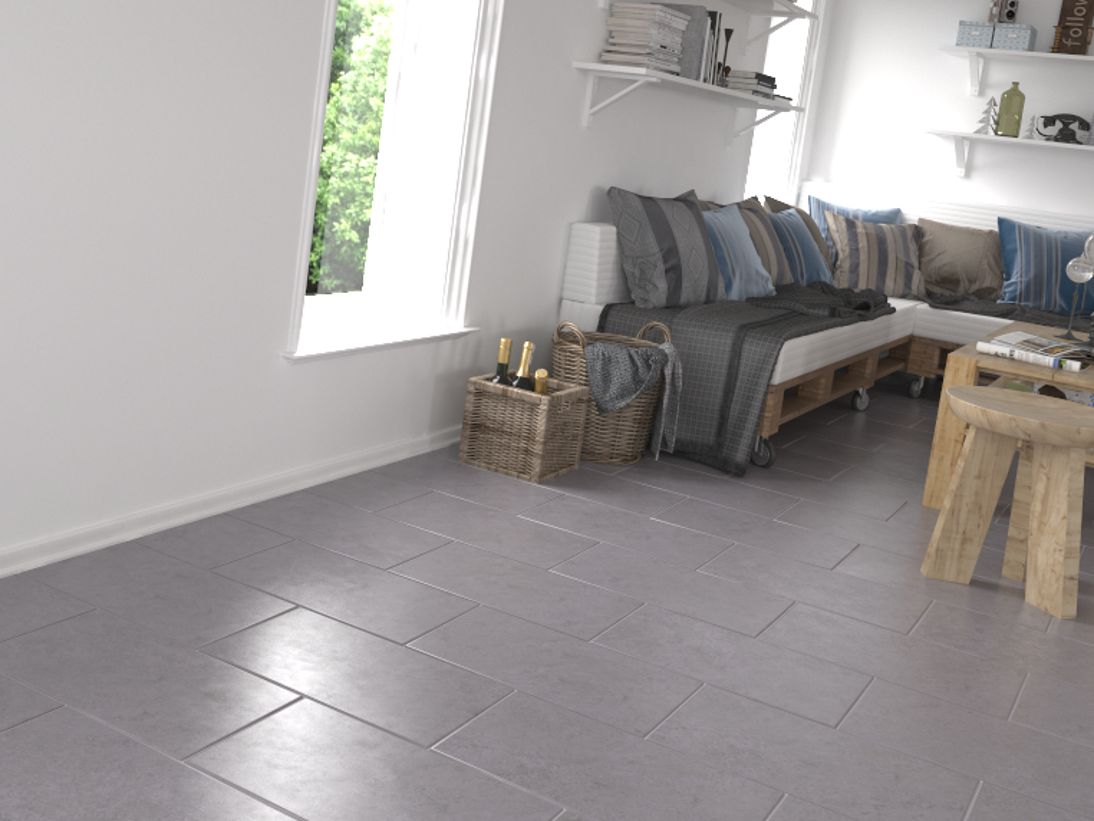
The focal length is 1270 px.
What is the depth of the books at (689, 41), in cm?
467.8
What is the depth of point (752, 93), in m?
5.397
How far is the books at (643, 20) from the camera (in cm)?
454.1
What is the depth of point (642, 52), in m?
4.548
